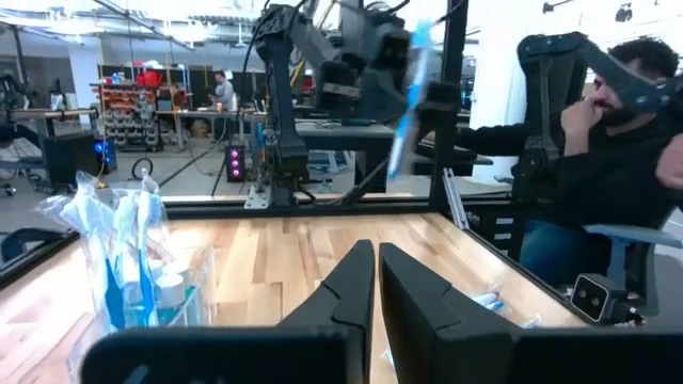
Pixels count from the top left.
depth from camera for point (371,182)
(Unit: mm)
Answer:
It's about 803 millimeters away.
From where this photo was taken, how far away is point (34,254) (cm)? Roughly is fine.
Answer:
Roughly 53 centimeters from the viewpoint.
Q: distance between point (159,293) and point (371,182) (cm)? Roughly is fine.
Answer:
That's roughly 57 centimeters.
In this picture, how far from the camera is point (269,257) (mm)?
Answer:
The camera is 572 millimeters from point (269,257).
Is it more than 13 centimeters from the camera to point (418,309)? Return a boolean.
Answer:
false
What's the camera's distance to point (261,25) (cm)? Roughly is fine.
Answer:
Looks like 66 centimeters.
